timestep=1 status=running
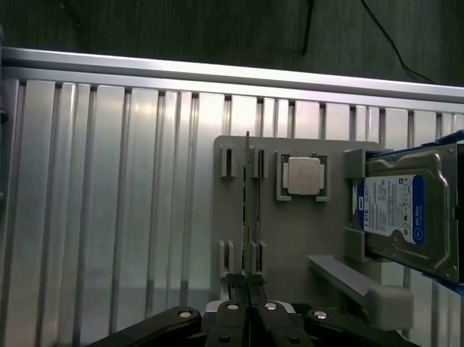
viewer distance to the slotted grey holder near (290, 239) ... 0.337 m
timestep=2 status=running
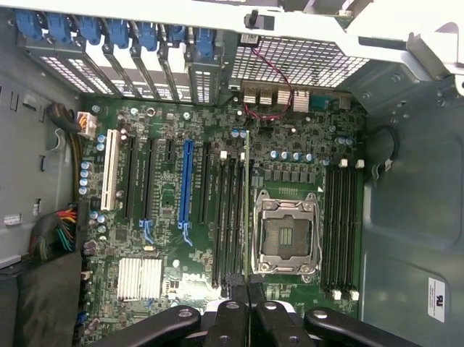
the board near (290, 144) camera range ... 0.334 m
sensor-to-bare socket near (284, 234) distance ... 0.325 m
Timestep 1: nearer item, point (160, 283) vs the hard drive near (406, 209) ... the hard drive near (406, 209)
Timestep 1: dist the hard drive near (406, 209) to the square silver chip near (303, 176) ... 0.111 m
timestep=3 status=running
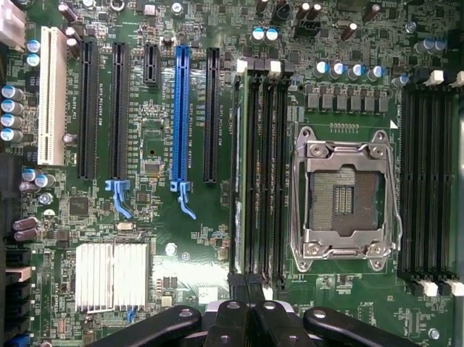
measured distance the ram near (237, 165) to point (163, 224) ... 0.065 m
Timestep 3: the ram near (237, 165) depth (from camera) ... 0.191 m
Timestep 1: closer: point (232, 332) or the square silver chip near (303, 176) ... point (232, 332)
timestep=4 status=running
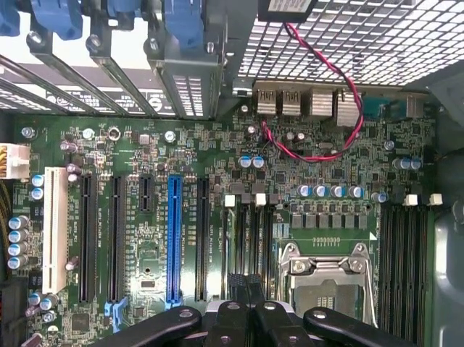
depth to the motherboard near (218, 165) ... 0.215 m
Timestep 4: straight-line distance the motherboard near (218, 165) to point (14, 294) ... 0.163 m
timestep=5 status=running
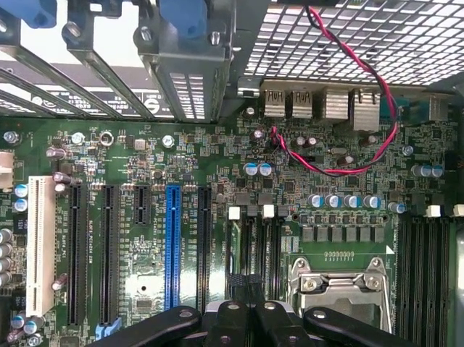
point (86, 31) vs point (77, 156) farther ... point (77, 156)
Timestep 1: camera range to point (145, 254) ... 0.332 m
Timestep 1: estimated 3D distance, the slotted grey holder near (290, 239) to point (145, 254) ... 0.170 m
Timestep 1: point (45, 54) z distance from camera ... 0.327 m
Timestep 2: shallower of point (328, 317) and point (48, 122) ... point (328, 317)
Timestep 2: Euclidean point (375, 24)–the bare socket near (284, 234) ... 0.218 m
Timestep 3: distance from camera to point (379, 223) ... 0.206 m
